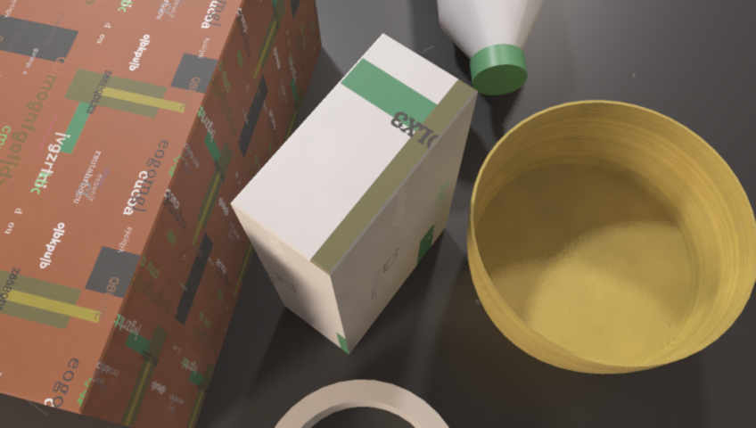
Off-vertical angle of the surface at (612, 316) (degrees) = 90
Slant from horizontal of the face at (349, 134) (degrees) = 0
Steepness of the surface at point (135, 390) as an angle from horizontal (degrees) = 90
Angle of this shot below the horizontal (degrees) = 68
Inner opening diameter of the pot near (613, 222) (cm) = 13
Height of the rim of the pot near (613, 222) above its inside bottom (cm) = 5
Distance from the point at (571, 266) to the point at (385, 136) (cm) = 16
